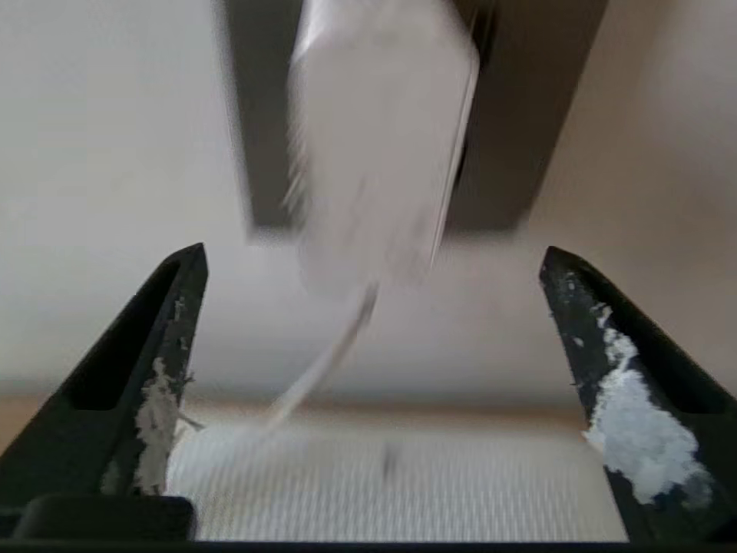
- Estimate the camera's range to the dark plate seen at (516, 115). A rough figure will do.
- Around 16 centimetres
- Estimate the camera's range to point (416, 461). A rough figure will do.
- Around 21 centimetres
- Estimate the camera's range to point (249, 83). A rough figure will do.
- Around 14 centimetres
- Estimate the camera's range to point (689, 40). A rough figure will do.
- Around 15 centimetres
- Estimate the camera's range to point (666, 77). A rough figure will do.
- Around 16 centimetres
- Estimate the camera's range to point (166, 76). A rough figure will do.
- Around 15 centimetres
